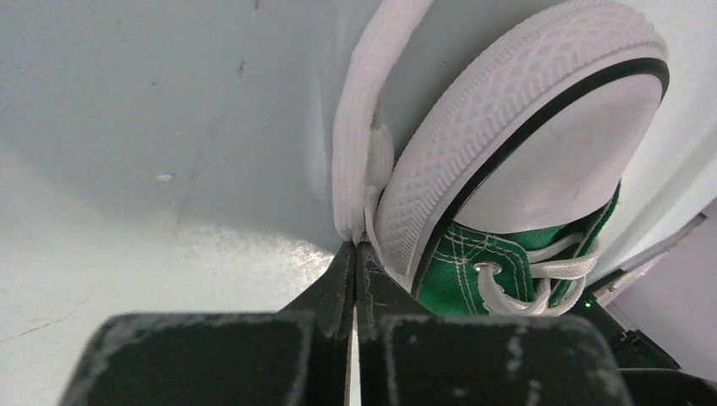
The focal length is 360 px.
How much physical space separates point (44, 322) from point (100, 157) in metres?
0.059

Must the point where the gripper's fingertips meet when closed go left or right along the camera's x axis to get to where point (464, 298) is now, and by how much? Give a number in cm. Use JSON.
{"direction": "right", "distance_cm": 4.2}

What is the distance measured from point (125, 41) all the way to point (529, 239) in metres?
0.122

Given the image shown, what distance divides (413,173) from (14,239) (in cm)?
9.9

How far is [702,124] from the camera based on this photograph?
0.263 m

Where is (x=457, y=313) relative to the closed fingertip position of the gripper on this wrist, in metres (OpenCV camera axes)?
(0.042, 0.027, -0.002)

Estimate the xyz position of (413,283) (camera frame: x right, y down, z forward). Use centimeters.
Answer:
(1.9, 2.9, 13.0)

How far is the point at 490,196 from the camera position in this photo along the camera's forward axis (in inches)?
4.13

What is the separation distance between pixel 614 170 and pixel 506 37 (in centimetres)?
5.4

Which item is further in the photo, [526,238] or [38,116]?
[526,238]

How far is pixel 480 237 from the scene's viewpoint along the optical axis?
0.378ft

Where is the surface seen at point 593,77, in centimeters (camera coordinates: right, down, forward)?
(5.5, -3.0, 8.5)

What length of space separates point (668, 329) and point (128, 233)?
3.164ft

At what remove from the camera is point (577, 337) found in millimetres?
33

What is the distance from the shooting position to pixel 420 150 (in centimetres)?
10.7

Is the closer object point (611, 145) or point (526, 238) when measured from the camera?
point (611, 145)

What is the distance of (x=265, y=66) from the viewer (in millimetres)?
81

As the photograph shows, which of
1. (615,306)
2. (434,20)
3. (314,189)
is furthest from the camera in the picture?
(615,306)

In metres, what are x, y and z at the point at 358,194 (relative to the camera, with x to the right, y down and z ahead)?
(-0.001, -0.003, 0.119)

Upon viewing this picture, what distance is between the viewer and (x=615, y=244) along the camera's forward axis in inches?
16.51

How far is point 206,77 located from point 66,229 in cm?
5.0

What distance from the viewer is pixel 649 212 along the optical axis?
38.6 cm

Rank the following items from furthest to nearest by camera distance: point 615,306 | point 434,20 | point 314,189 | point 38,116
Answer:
point 615,306 > point 314,189 > point 434,20 > point 38,116

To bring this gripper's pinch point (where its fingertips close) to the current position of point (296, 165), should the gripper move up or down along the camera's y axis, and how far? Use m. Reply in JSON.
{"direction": "up", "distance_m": 0.029}

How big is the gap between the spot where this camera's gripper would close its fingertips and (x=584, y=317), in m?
0.485

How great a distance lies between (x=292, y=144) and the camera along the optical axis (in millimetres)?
99
